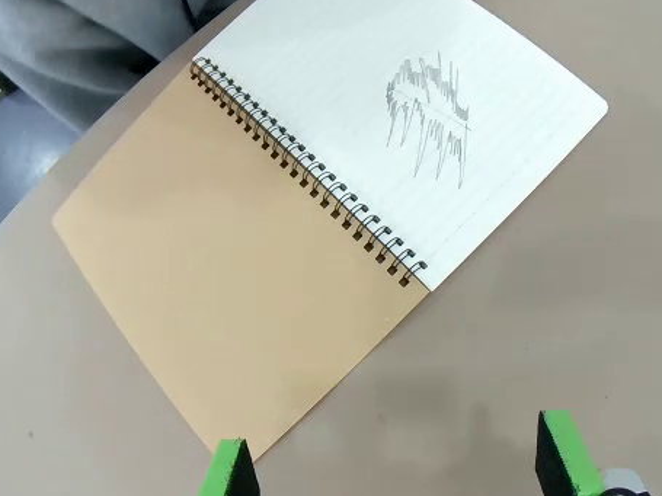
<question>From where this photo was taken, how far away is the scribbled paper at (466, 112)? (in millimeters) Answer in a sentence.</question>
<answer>The scribbled paper at (466, 112) lies at roughly 267 millimeters from the camera.</answer>
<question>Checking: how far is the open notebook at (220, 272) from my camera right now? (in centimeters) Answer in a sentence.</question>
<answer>The distance between the lens and the open notebook at (220, 272) is 28.1 centimeters.</answer>
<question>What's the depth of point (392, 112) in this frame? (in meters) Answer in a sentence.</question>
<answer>From where the picture was taken, point (392, 112) is about 0.276 meters away.</answer>
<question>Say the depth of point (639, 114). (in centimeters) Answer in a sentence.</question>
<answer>Point (639, 114) has a depth from the camera of 24.4 centimeters.</answer>
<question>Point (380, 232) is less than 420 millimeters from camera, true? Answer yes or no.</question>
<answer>yes</answer>
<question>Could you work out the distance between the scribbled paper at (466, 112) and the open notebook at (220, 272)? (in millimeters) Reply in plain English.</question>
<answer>Straight-line distance, the scribbled paper at (466, 112) to the open notebook at (220, 272): 157 millimeters.</answer>
